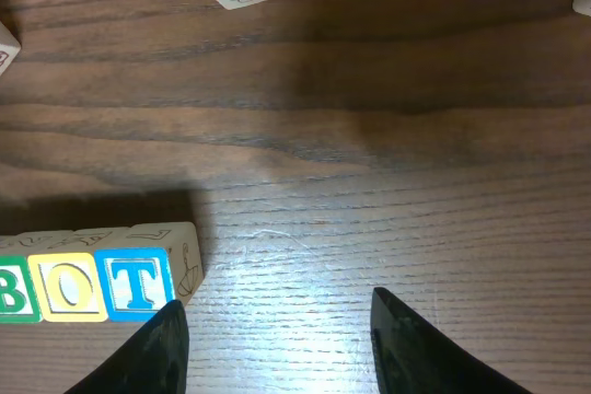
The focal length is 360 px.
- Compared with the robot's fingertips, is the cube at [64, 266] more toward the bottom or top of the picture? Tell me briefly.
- The cube at [64, 266] is nearer the top of the picture than the robot's fingertips.
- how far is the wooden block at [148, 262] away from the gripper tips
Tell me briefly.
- Around 5.7 cm, I'd say.
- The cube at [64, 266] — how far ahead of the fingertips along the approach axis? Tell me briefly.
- About 4.1 cm along the axis.
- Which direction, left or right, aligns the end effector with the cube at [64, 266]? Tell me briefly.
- Going by the photo, left.
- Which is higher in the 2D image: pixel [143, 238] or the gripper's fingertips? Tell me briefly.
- In the 2D image, pixel [143, 238] appears higher than the gripper's fingertips.
